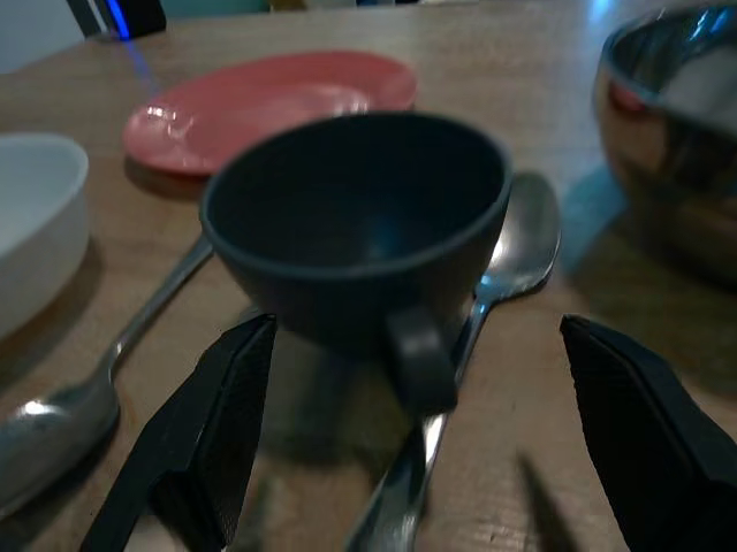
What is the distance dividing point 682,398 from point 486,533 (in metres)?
0.067

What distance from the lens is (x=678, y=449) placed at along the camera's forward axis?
67 millimetres

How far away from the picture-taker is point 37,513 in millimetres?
140

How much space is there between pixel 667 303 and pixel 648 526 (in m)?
0.117

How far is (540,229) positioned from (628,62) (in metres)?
0.083

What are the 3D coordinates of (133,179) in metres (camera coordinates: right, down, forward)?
(-0.158, -0.060, 0.312)

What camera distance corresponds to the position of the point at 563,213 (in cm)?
21.8

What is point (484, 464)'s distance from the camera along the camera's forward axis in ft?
0.431

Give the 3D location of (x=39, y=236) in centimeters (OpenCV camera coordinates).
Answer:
(-12.9, -1.3, 18.1)

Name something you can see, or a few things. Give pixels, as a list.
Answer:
- black cup (362, 219)

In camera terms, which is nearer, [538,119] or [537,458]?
[537,458]

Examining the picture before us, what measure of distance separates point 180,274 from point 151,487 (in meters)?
0.168

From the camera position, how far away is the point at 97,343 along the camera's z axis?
19.3cm

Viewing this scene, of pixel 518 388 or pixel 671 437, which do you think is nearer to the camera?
pixel 671 437

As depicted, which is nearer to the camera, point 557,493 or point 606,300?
point 557,493

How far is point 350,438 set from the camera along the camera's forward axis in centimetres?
14.6

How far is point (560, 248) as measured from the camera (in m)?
0.199

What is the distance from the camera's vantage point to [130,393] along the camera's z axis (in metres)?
0.171
